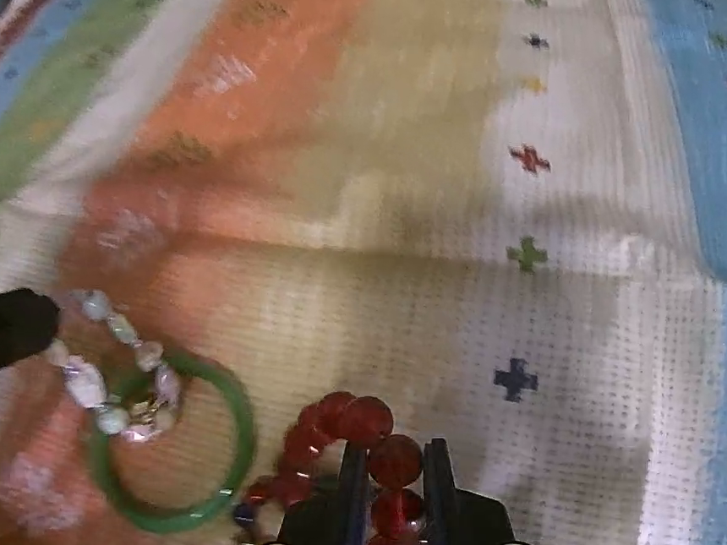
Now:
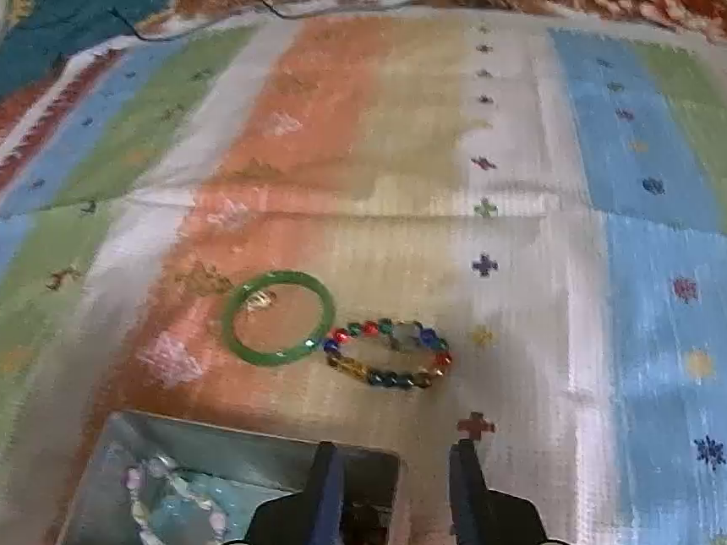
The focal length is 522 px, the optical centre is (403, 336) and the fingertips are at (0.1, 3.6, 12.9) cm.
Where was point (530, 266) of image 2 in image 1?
[594, 389]
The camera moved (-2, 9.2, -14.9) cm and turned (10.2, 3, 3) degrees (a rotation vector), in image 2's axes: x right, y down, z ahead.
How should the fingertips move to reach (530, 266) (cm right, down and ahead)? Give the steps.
Same point in image 1: (594, 389)
Lens distortion: small
Without the rotation = (594, 389) rotated by (-10.2, -3, -3) degrees = (574, 474)
Parallax in y = 474 - 266 = 208 px
Pixels from centre = 474 - 336 = 138 px
Depth = (focal length · move down - pixels from centre · move ahead) / parallax = (522 · 9.2 - 138 · (-14.9)) / 208 = (4802.4 - (-2056.2)) / 208 = 6858.6 / 208 = 33.0 cm
Right of the camera ≈ 8.3 cm
Down from the camera ≈ -4.5 cm
Offset = (right, down, depth) - fingertips = (8.3, -4.5, 33.0) - (0.1, 3.6, 12.9) = (8.2, -8.1, 20.1) cm
If I closed now, would that point be between the fingertips? no
